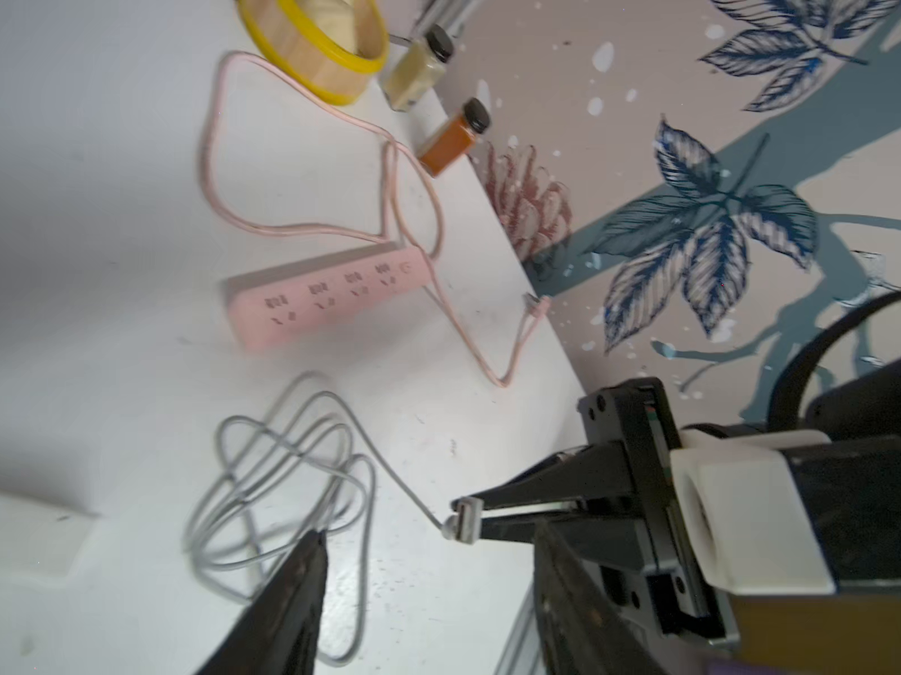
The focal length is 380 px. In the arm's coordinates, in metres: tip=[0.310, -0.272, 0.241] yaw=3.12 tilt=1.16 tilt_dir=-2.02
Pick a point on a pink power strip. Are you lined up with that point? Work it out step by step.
Pink power strip: pixel (285, 301)
Going straight down, the gripper lands at: (177, 557)
Offset right in the picture ≈ 0.022 m
Offset up in the picture ≈ 0.172 m
Picture right, in the arm's axes = (cos(yaw), sin(yaw)) = (cos(3.12), sin(3.12)) = (-1.000, 0.022)
Picture up, in the arm's axes = (-sin(yaw), cos(yaw)) = (-0.022, -1.000)
Move = offset right * picture right + offset up * picture up = 0.022 * (-1.000, 0.022) + 0.172 * (-0.022, -1.000) = (-0.026, -0.172) m
New position = tip + move = (0.310, -0.272) + (-0.026, -0.172) = (0.284, -0.444) m
Length of the move = sqrt((-0.026)^2 + (-0.172)^2) = 0.174 m
Lined up (within 0.02 m)? 0.174 >= 0.02, so no
